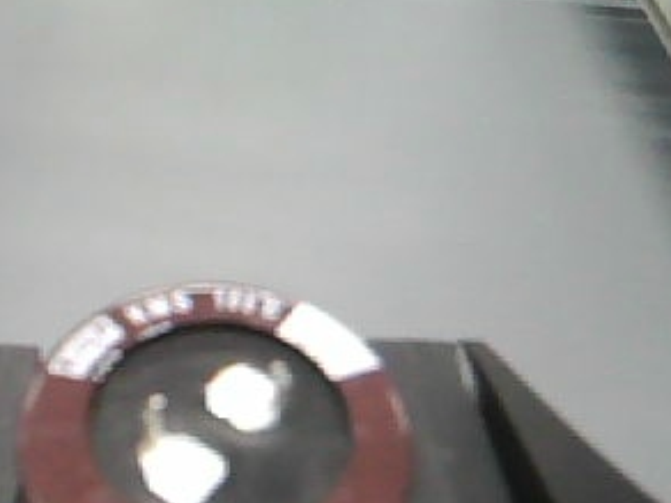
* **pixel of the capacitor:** (212, 465)
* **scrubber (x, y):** Scrubber not visible.
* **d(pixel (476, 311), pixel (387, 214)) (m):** 0.2
